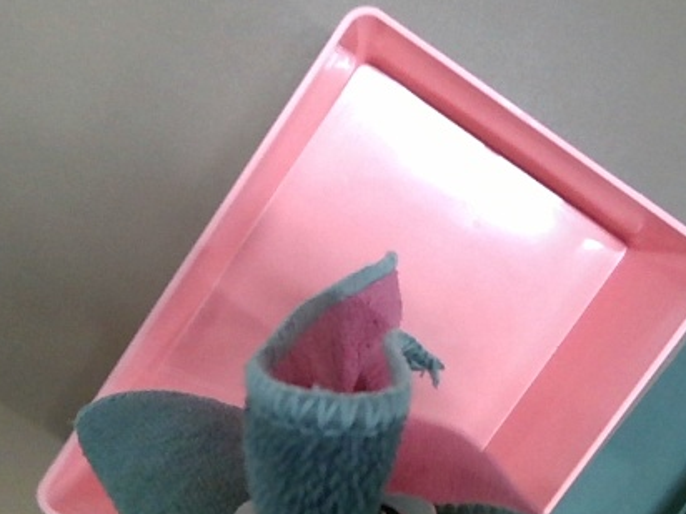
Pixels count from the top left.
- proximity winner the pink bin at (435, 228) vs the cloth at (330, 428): the cloth
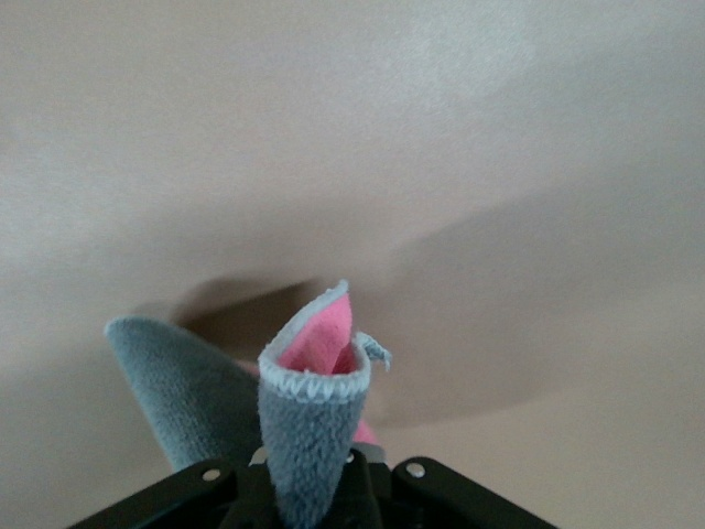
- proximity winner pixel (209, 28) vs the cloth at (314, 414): the cloth at (314, 414)
